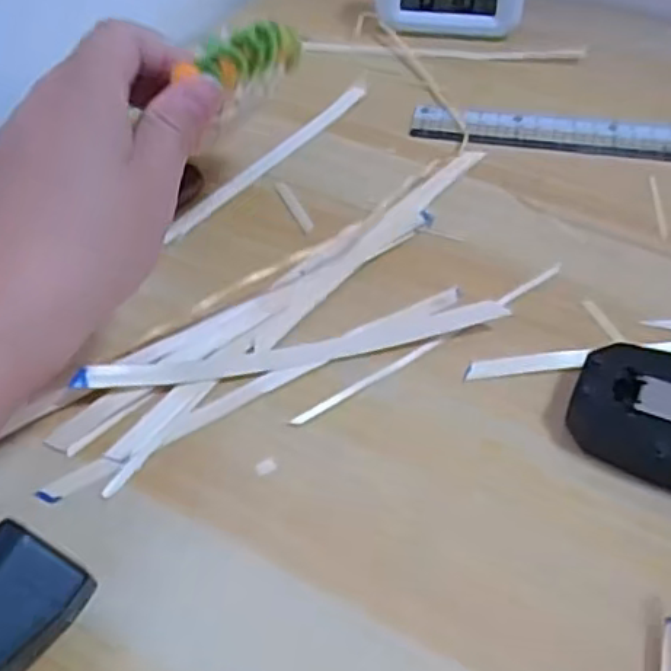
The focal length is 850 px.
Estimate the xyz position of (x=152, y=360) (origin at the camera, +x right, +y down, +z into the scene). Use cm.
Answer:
(-7.3, 1.0, 34.1)

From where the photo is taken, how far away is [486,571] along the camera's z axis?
27.8 centimetres

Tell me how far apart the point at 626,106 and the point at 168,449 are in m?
0.308

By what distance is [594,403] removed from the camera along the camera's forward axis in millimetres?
309

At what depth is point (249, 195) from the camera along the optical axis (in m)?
0.419

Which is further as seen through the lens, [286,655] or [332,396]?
[332,396]

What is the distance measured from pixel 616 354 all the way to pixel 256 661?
0.172 meters

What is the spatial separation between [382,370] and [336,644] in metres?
0.114

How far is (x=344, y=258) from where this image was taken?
38.0cm

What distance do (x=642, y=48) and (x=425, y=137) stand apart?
0.154 meters

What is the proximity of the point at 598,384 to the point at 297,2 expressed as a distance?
0.363 meters

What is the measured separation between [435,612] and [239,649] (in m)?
0.063

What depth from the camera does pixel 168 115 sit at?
1.016 ft

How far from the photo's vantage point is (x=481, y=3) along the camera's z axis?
1.630ft

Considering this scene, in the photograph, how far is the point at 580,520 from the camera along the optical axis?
0.289 metres

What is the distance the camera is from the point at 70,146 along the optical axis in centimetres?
27.2

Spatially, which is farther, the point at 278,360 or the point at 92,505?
the point at 278,360

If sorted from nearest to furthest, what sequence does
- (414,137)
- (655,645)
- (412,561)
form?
(655,645) → (412,561) → (414,137)

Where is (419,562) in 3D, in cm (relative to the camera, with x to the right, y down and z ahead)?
(2.8, 7.5, 28.2)

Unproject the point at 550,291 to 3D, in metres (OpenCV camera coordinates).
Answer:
(0.094, -0.019, 0.370)

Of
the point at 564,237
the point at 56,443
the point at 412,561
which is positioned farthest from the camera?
the point at 564,237

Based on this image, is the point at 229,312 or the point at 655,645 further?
the point at 229,312

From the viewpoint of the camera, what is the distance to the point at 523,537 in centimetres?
28.6
